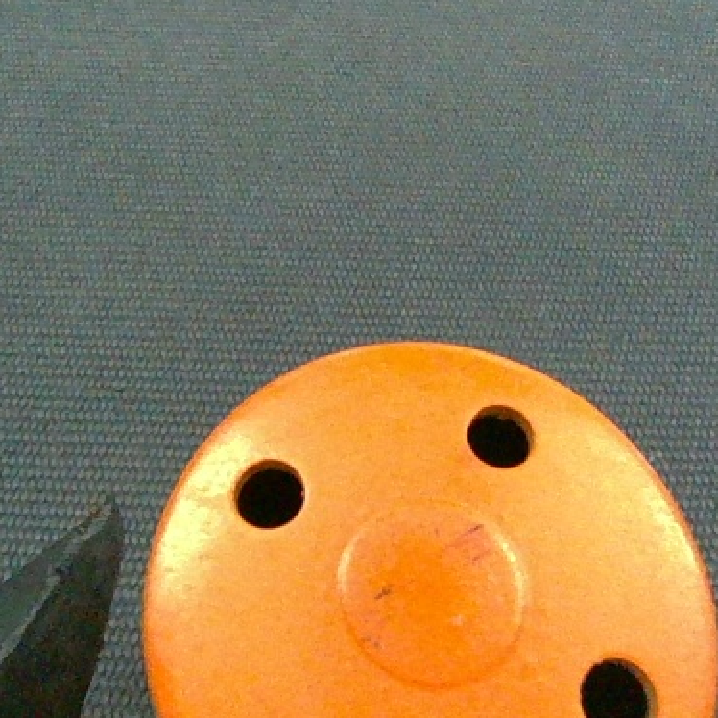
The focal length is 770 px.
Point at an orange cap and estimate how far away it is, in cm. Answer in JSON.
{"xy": [430, 590], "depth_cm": 7.2}
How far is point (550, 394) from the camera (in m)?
0.080
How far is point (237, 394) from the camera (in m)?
0.153
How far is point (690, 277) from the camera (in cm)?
16.9
